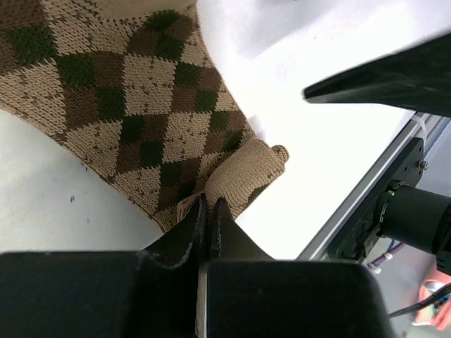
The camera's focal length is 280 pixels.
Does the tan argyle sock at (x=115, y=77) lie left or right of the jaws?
Left
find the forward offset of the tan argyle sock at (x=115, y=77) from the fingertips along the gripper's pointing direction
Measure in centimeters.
1.5 cm
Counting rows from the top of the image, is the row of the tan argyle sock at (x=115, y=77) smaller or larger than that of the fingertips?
Smaller
